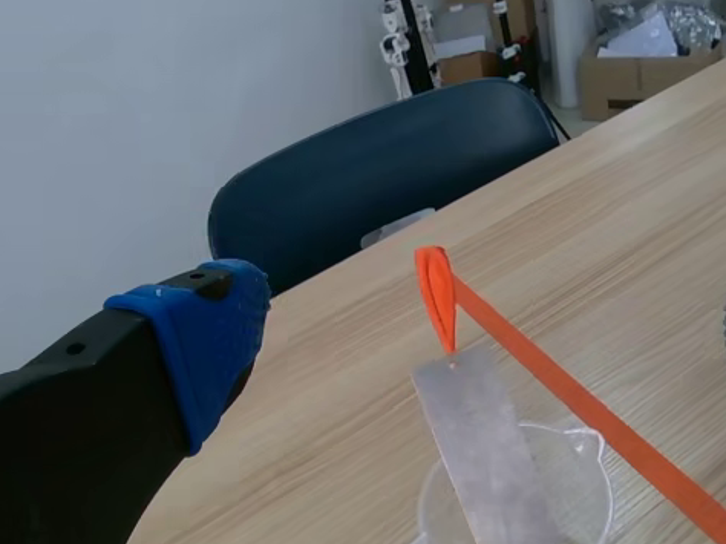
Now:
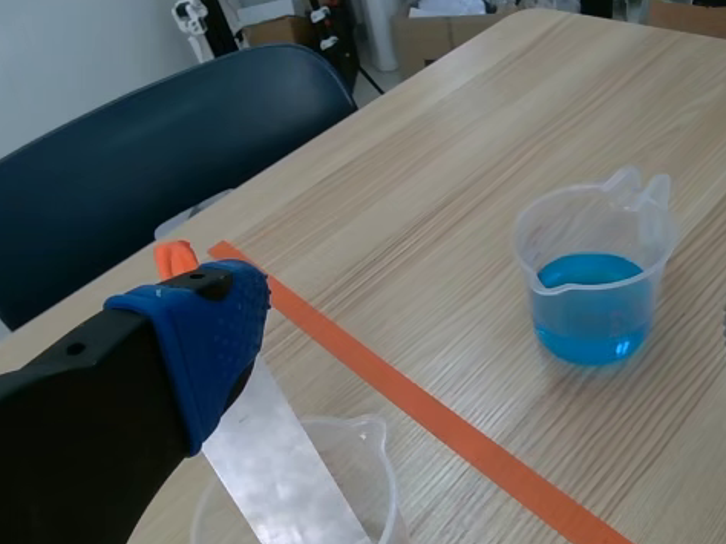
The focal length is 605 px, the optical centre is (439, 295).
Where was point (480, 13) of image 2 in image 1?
[671, 55]
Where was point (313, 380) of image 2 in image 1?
[509, 392]
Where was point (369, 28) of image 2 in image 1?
[555, 65]
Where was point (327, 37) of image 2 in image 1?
[514, 73]
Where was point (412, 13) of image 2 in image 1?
[601, 52]
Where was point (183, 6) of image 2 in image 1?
[390, 40]
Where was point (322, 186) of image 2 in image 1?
[524, 212]
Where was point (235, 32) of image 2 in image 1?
[430, 65]
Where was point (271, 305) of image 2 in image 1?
[472, 317]
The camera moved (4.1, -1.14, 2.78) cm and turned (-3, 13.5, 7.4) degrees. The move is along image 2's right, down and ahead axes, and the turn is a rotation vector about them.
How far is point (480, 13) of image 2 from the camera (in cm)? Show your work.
Match in image 1: (671, 55)
Lens distortion: small
Without the rotation = (671, 55) rotated by (3, -13.5, -7.4) degrees = (489, 13)
Parallax in x = 489 - 480 = 9 px, too small to triangulate
Depth by eye ≈ 197.1 cm
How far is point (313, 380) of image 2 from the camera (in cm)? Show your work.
Match in image 1: (509, 392)
Lens distortion: small
Without the rotation = (509, 392) rotated by (3, -13.5, -7.4) degrees = (376, 359)
Parallax in x = 376 - 313 = 63 px
Pixels from centre = 376 - 439 = -63 px
Depth = (focal length · move right - pixels from centre · move ahead) / parallax = (605 · 4.1 - (-63) · 2.78) / 63 = (2480.5 - (-175.14)) / 63 = 2655.64 / 63 = 42.2 cm
